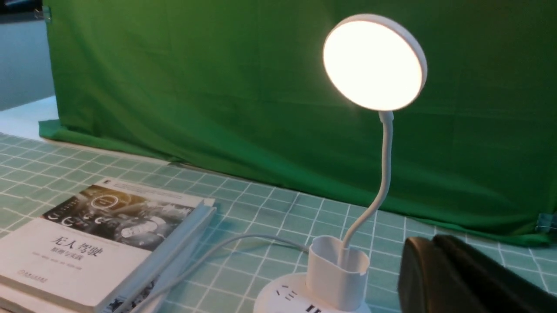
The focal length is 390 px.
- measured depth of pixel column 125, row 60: 76.9cm
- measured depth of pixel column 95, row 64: 79.2cm
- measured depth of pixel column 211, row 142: 75.4cm
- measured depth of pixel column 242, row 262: 54.3cm
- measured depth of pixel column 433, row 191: 64.8cm
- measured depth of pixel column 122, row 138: 83.6cm
